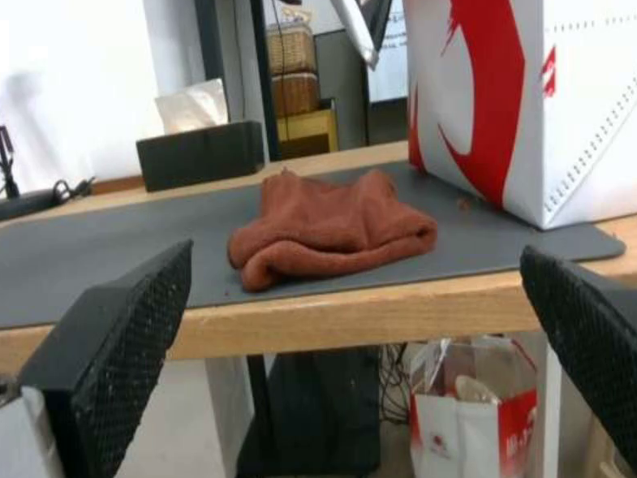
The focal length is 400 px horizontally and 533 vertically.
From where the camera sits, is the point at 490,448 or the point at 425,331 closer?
the point at 425,331

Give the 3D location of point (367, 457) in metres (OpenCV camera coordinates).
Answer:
(0.130, 0.432, 1.041)

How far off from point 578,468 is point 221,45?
1.182 metres

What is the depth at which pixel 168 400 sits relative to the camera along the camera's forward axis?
1.007m

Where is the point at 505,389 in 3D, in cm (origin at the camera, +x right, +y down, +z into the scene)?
(41.5, 25.0, 87.0)

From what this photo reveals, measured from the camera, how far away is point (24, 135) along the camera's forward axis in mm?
995

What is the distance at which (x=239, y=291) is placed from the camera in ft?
0.814

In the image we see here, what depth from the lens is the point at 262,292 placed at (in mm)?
243

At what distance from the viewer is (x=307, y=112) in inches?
91.88

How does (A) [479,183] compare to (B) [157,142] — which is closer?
(A) [479,183]

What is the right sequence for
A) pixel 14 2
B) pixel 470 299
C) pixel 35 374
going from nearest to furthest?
1. pixel 35 374
2. pixel 470 299
3. pixel 14 2

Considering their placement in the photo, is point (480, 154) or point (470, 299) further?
point (480, 154)

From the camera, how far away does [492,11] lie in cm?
27.9

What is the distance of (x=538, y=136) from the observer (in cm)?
24.9

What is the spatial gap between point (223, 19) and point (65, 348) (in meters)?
1.156

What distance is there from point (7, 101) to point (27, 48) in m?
0.123

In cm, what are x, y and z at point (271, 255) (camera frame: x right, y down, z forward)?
(-2.8, 0.7, 23.9)

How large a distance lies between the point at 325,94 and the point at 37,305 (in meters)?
2.529

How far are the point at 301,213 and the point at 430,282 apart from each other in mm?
95

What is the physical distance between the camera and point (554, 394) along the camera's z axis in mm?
800

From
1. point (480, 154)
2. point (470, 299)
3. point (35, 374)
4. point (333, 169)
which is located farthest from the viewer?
point (333, 169)

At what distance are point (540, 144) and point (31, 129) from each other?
3.769 ft

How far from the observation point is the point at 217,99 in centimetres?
77.5
